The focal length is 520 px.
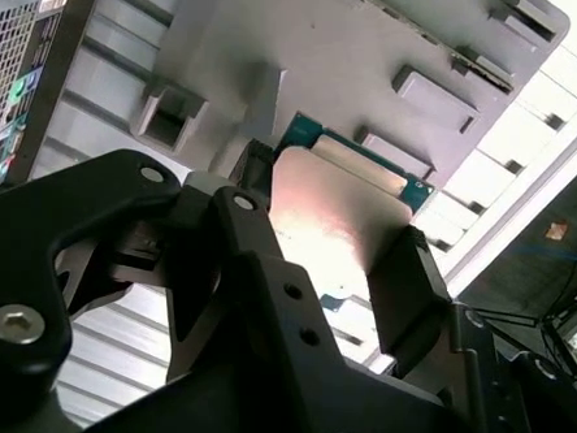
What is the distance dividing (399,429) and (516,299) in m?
1.560

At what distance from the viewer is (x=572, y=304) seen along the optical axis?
1.306 meters

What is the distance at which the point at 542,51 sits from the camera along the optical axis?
1.090 ft

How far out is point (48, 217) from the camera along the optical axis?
84 mm

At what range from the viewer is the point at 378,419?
78 millimetres

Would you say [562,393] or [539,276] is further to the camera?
[539,276]

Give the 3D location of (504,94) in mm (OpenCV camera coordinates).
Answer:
(133, -75, 322)

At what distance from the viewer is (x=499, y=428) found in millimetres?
81

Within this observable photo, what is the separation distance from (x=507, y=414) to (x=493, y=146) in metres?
0.315

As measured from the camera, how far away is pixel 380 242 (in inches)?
6.06

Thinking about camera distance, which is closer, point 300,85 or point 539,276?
point 300,85

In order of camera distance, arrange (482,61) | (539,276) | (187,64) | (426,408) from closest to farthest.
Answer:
(426,408) < (482,61) < (187,64) < (539,276)

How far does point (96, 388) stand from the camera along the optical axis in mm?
491

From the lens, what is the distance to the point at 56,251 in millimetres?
79

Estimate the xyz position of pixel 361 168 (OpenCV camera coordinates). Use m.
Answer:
(0.021, -0.014, 0.148)

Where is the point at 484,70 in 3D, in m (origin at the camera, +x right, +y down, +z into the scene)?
(0.118, -0.088, 0.317)

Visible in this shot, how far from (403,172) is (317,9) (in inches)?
8.14

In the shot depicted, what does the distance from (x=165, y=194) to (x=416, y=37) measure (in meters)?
0.270

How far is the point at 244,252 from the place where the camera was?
0.307 ft

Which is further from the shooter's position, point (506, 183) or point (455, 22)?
point (506, 183)

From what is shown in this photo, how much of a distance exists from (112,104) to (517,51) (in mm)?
270

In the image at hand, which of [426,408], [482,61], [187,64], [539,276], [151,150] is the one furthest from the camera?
[539,276]

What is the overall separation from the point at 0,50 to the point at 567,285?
4.958 feet
